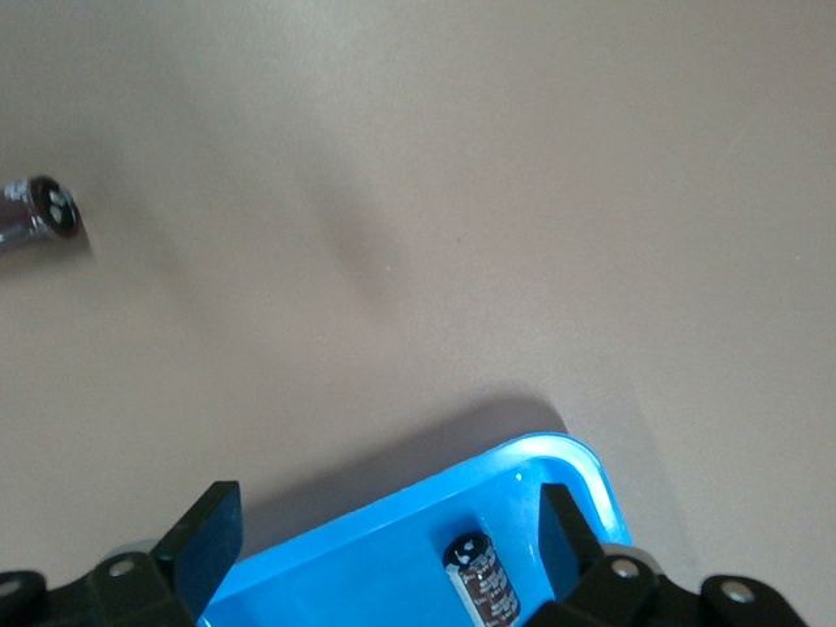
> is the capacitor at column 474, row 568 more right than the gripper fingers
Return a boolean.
true
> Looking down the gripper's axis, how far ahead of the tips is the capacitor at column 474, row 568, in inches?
3.8
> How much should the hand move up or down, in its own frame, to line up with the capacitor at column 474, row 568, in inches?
down: 3.1
